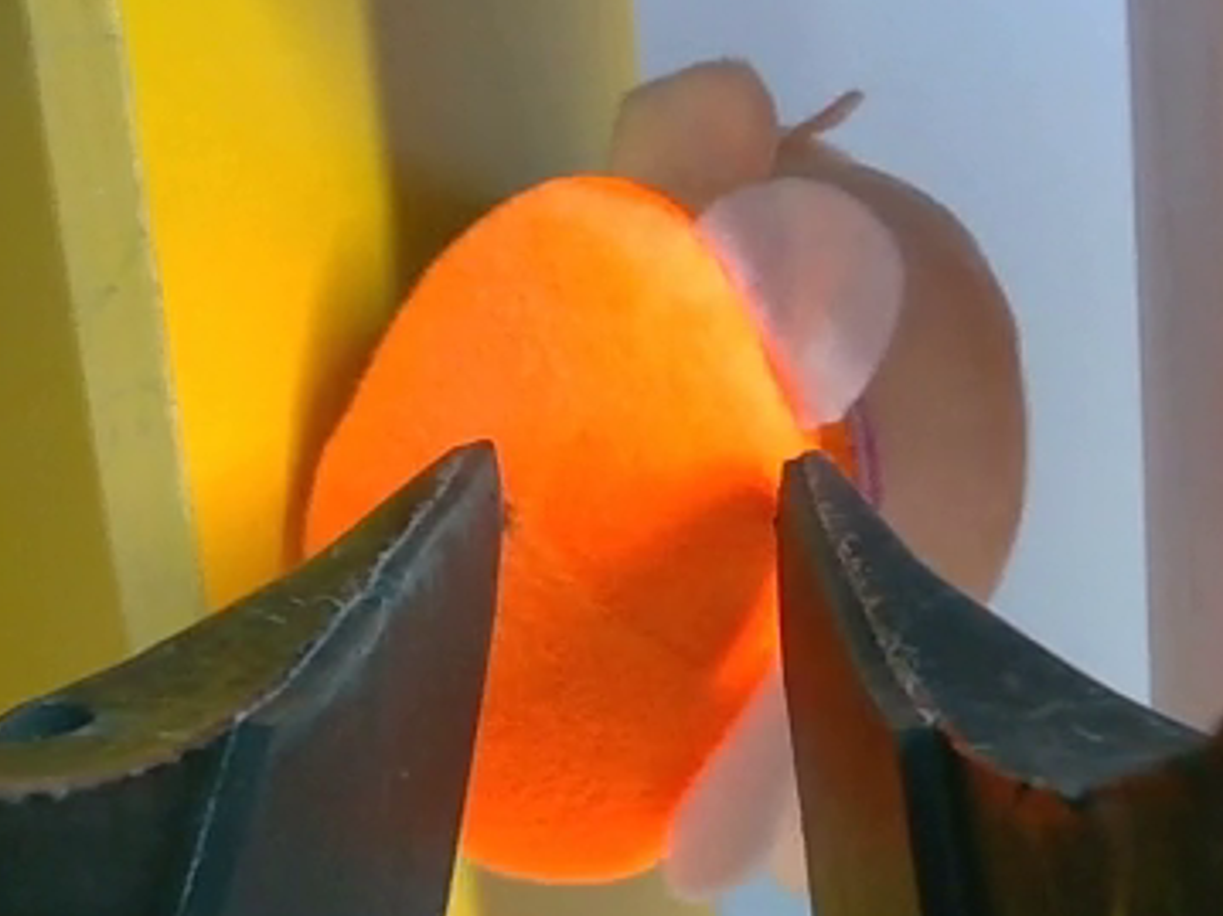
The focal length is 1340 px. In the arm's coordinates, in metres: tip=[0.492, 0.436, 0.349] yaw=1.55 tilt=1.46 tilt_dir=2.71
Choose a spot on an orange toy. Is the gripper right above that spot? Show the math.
Orange toy: pixel (570, 332)
Where the gripper would land: (631, 471)
Error right in the image ≈ 0.001 m
Error up in the image ≈ 0.017 m
Image right, in the arm's axes = (cos(yaw), sin(yaw)) = (cos(1.55), sin(1.55)) = (0.021, 1.000)
Image up, in the arm's axes = (-sin(yaw), cos(yaw)) = (-1.000, 0.021)
Move = error right × image right + error up × image up = 0.001 × (0.021, 1.000) + 0.017 × (-1.000, 0.021) = (-0.017, 0.001) m
Target = tip + move = (0.492, 0.436) + (-0.017, 0.001) = (0.475, 0.437) m
Distance to move = √((-0.017)² + 0.001²) = 0.017 m
Lined up (within 0.02 m)? 0.017 < 0.02, so yes
